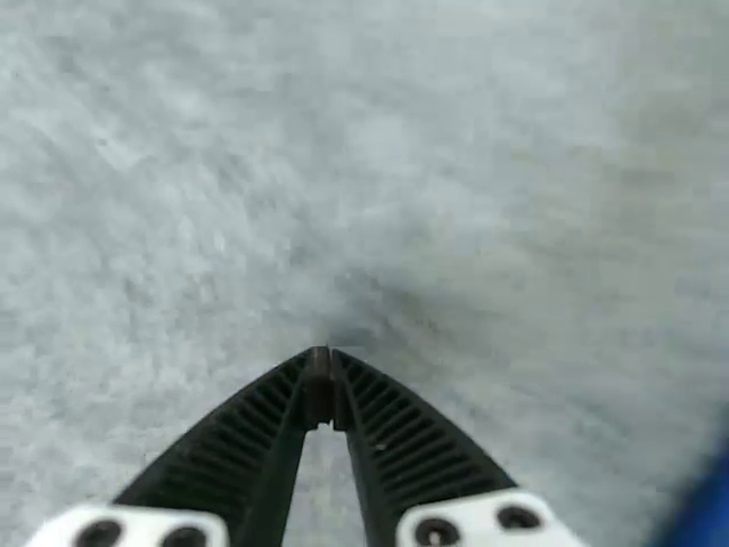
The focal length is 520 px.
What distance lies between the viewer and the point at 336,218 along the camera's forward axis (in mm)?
114

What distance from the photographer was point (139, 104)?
10.6 cm

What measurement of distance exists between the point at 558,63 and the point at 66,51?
3.83 inches

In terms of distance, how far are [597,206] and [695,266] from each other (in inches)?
1.10

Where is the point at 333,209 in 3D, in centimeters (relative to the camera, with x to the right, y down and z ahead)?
(-0.4, -1.3, 11.3)

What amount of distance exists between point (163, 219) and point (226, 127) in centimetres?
2.5

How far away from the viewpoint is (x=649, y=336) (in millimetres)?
124

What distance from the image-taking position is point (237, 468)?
0.287 feet

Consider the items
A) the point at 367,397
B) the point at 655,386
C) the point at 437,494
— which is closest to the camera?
the point at 437,494

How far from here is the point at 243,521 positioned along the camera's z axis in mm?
77

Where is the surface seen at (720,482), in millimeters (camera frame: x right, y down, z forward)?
(97, 57, 136)

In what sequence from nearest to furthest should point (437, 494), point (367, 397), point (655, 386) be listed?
point (437, 494) → point (367, 397) → point (655, 386)

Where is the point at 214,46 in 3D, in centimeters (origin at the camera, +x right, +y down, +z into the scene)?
(-2.7, -4.4, 10.2)

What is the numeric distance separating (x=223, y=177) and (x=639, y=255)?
0.307 ft

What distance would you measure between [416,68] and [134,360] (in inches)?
3.67

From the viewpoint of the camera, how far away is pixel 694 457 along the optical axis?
0.134 metres

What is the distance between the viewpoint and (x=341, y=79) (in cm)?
10.4

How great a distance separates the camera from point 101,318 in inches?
4.82

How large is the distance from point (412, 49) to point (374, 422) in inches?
2.85

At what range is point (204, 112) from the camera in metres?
0.106

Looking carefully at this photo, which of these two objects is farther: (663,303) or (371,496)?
(663,303)

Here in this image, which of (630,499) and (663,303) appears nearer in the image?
(663,303)

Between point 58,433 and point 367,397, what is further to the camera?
point 58,433
